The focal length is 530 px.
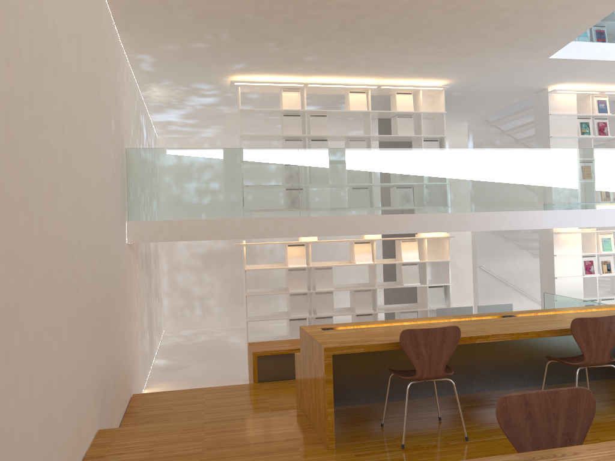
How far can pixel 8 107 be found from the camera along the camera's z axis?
6.73ft

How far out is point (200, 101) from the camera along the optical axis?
26.0 ft

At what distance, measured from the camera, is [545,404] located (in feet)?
6.17

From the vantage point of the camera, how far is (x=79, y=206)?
327 cm

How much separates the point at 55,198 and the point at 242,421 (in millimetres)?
1942

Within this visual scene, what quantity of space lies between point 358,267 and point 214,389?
251 inches

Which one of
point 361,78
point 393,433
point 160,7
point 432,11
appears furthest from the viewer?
point 361,78

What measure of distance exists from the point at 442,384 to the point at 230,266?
290 inches

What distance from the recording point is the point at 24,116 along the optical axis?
7.40 ft

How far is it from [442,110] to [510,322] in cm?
441

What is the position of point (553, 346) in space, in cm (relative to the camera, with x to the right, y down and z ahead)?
(197, 93, 427)

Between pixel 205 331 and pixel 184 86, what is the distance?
514cm

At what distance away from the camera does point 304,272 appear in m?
7.10

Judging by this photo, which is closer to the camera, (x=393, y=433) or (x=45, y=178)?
(x=45, y=178)

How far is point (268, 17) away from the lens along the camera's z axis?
509 cm

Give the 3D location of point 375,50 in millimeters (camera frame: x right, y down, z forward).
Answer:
(756, -2019, 5958)

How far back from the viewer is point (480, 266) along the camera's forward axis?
991 centimetres

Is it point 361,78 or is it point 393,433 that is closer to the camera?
point 393,433

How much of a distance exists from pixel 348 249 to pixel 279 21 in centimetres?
683

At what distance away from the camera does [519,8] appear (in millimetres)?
5142

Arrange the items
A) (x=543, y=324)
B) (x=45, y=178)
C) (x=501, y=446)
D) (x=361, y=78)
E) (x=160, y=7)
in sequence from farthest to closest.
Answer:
(x=361, y=78)
(x=160, y=7)
(x=543, y=324)
(x=501, y=446)
(x=45, y=178)

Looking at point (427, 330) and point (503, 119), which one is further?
point (503, 119)

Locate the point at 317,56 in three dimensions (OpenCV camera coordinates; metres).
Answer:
(0.11, -1.99, 6.09)
